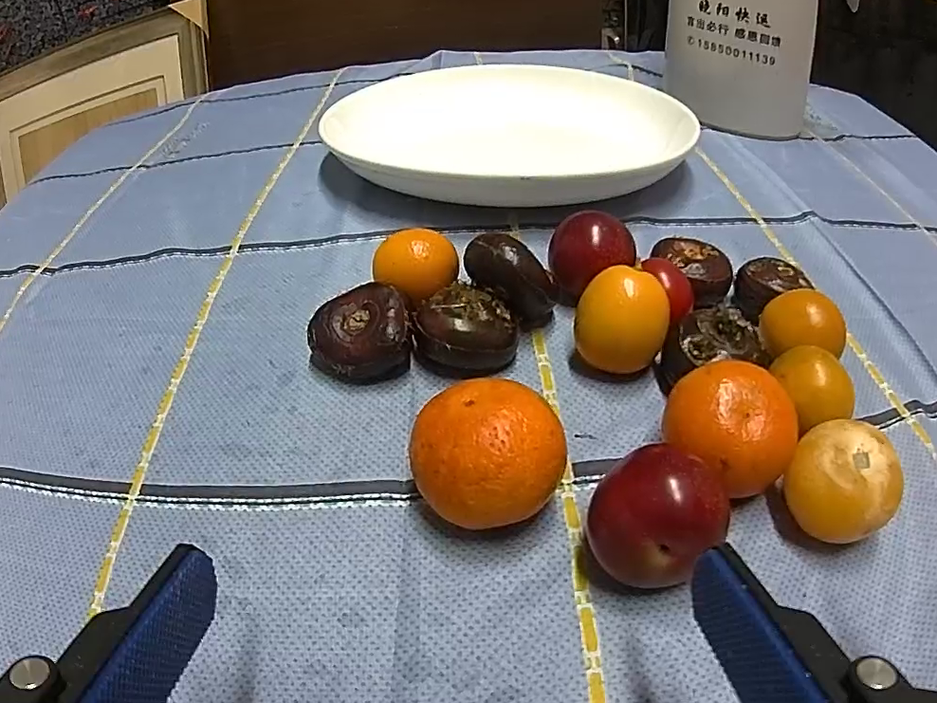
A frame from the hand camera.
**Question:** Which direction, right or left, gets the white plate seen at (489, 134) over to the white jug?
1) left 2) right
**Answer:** 2

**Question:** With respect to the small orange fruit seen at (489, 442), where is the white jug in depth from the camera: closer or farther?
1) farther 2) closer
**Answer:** 1

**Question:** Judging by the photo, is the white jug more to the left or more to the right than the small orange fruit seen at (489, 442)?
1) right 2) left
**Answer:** 1

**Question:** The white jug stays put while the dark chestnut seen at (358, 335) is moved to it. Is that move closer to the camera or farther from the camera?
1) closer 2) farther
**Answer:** 2

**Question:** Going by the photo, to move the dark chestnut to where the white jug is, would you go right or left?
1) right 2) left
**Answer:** 1

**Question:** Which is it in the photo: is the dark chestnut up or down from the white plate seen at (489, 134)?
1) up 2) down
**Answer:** 2

